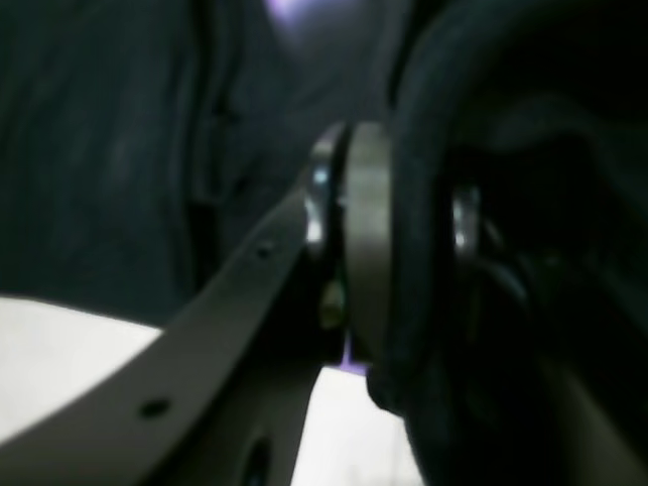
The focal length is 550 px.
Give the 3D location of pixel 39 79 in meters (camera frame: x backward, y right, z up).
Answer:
(-0.276, -0.131, 0.077)

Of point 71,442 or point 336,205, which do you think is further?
point 336,205

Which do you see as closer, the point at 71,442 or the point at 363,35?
the point at 71,442

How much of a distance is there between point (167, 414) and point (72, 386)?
10.85 inches

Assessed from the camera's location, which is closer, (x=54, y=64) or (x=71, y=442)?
(x=71, y=442)

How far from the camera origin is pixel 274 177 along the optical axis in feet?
0.724

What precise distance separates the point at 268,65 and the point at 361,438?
15.4 cm

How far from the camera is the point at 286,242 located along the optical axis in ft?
0.296

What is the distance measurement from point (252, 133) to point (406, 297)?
148 mm

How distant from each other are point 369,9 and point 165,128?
9.7cm

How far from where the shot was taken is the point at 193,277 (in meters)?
0.240

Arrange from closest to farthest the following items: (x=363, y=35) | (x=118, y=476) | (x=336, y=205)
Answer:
(x=118, y=476)
(x=336, y=205)
(x=363, y=35)

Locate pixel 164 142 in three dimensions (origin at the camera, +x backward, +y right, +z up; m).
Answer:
(-0.239, -0.064, 0.042)

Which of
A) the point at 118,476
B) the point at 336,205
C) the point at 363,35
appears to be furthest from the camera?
the point at 363,35

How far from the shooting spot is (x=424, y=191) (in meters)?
0.091

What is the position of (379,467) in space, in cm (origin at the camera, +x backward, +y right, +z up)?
(-22.6, 2.3, -9.0)

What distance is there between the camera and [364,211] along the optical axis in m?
0.091

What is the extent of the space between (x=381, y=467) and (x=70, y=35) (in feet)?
0.772

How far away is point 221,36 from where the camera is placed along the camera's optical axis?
9.04 inches

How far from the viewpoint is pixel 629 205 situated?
143 millimetres

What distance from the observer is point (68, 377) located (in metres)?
0.307

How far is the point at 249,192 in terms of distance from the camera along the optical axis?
0.227 meters

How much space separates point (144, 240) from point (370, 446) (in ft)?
0.420
